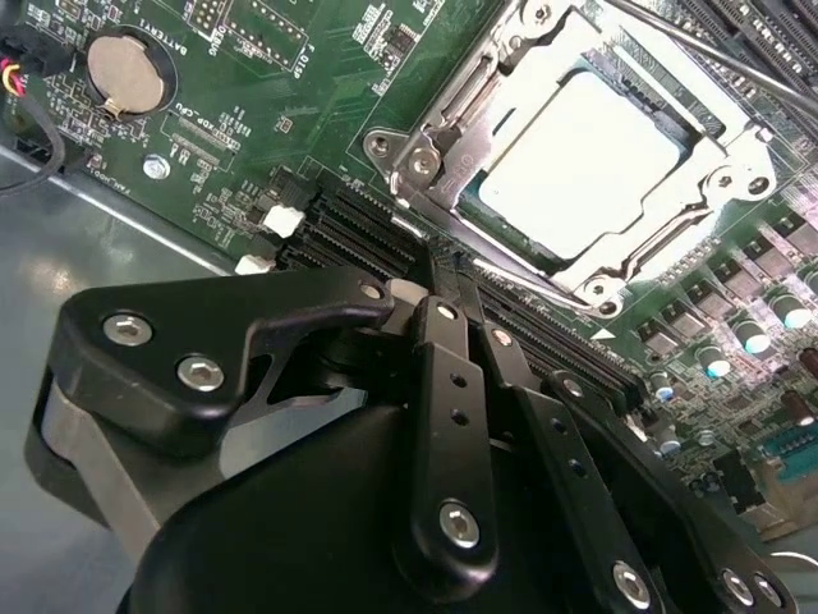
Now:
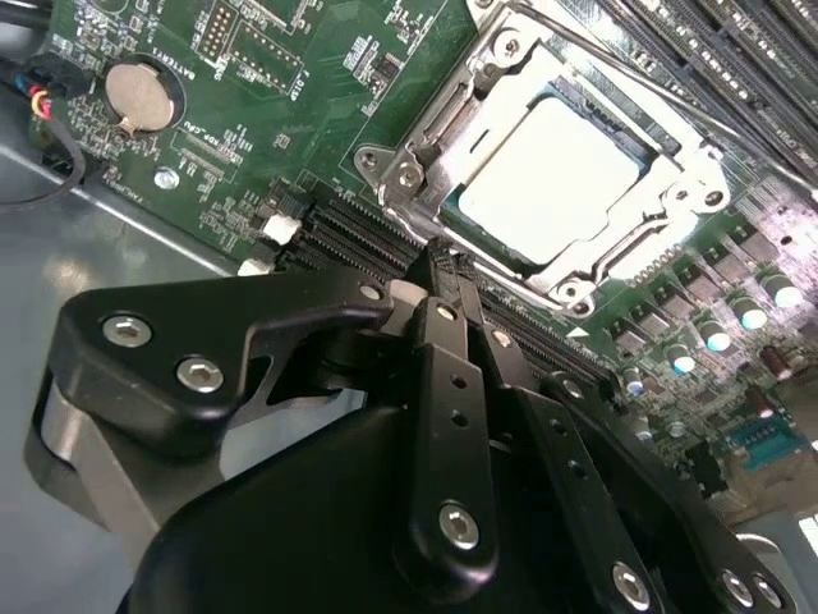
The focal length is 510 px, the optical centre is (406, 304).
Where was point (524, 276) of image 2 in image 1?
[548, 273]
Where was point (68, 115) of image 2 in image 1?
[46, 97]
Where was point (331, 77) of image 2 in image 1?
[339, 51]
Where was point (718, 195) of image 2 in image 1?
[764, 182]
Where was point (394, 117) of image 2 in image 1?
[408, 96]
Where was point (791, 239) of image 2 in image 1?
out of view
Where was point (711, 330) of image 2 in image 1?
[748, 331]
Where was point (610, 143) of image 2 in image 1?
[648, 124]
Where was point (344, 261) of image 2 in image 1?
[351, 257]
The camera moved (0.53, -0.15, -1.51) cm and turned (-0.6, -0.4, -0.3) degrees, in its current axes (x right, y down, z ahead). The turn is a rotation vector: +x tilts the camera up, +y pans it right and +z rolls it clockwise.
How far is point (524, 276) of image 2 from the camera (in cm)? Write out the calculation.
Match in image 1: (548, 273)
Lens distortion: small
With the camera's turn undone = (548, 273) rotated by (0.6, 0.4, 0.3) degrees = (552, 268)
Parallax in x = 552 − 524 = 28 px
Pixels from centre = 552 − 406 = 146 px
Depth = (focal length × move right − pixels from centre × move ahead) / parallax = (510 × 0.53 − 146 × (-1.51)) / 28 = (270.3 − (-220.46)) / 28 = 490.76 / 28 = 17.5 cm
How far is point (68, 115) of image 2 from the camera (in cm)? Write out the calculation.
Match in image 1: (46, 97)
Lens distortion: small
With the camera's turn undone = (46, 97) rotated by (0.6, 0.4, 0.3) degrees = (51, 90)
Parallax in y = 90 − 115 = -25 px
Pixels from centre = 90 − 304 = -214 px
Depth = (focal length × move down − pixels from centre × move ahead) / parallax = (510 × (-0.15) − (-214) × (-1.51)) / (-25) = (-76.5 − 323.14) / (-25) = -399.64 / (-25) = 16.0 cm
